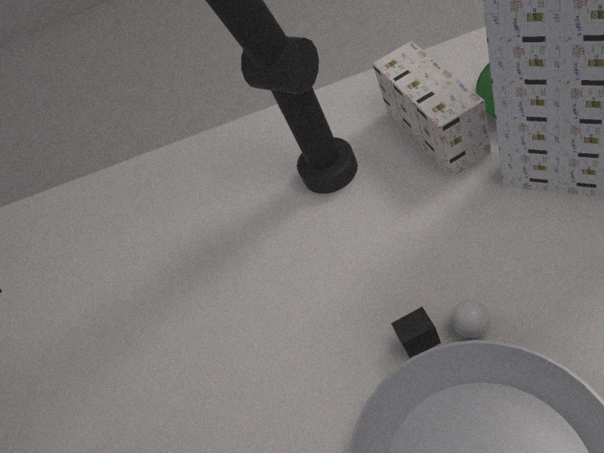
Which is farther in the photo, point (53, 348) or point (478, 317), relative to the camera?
point (53, 348)

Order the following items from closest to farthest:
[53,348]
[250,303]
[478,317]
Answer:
[478,317], [250,303], [53,348]

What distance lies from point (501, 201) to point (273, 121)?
1.317ft

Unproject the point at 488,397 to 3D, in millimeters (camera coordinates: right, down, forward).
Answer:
(183, 168, 549)

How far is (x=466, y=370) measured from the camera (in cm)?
55.8

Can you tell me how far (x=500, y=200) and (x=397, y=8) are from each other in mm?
1599

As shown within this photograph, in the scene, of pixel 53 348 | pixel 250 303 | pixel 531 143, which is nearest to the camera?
pixel 531 143

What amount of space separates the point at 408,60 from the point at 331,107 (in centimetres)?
17.7

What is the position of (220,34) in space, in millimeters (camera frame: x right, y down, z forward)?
(-353, -828, 2410)

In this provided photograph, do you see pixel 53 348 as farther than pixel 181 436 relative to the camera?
Yes

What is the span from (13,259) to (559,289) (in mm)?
838

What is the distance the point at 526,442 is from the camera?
20.27 inches

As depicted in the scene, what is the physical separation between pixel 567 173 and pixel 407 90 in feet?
0.71

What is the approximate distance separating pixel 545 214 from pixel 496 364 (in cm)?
20.4

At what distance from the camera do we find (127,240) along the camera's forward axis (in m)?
0.87

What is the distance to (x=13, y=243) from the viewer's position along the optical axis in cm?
97.1

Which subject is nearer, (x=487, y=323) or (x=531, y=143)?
(x=487, y=323)

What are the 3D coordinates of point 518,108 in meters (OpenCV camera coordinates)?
(0.224, -0.122, 0.578)

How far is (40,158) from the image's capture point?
2.33 m

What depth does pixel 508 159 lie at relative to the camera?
0.65 m

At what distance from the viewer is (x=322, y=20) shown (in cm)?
220.2

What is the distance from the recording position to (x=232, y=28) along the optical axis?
1.903ft

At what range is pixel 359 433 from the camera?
1.753 feet
